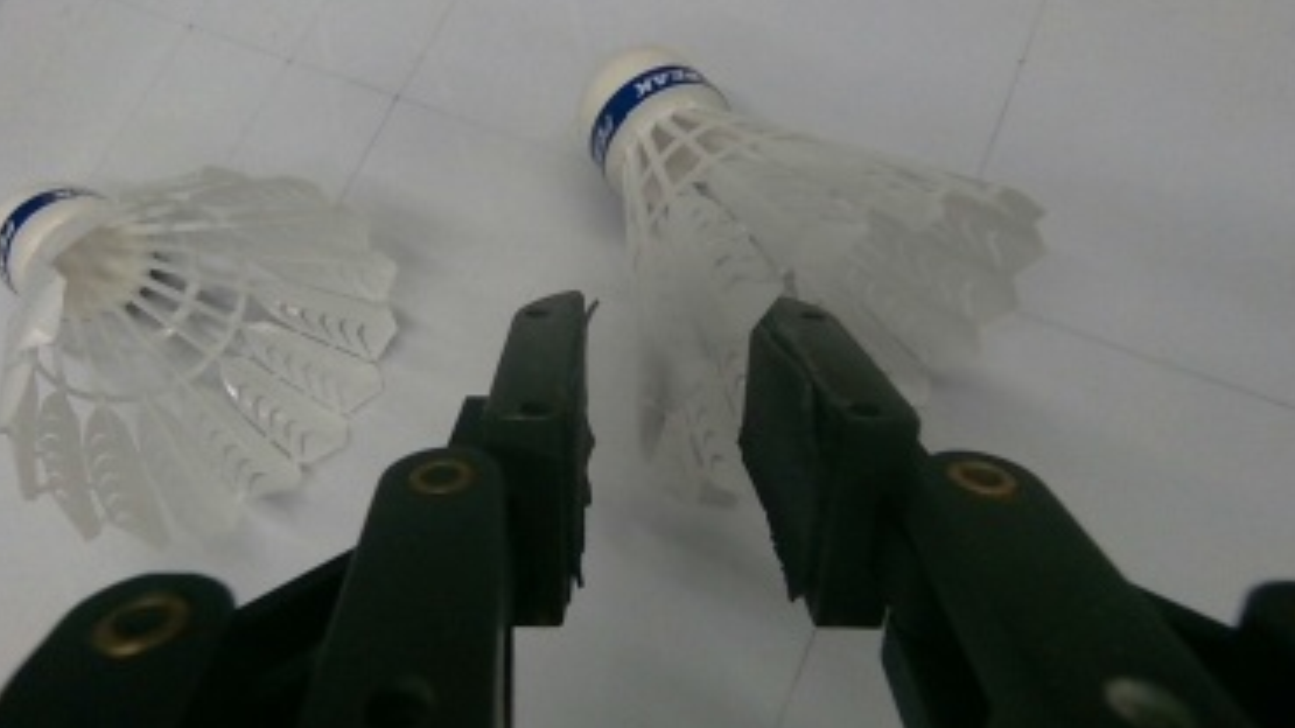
is the white plastic shuttlecock at x=197, y=330 thinner than 1.3 in across
(yes/no) no
How far is the white plastic shuttlecock at x=197, y=330 from me, looking through this camera? 6.2 in
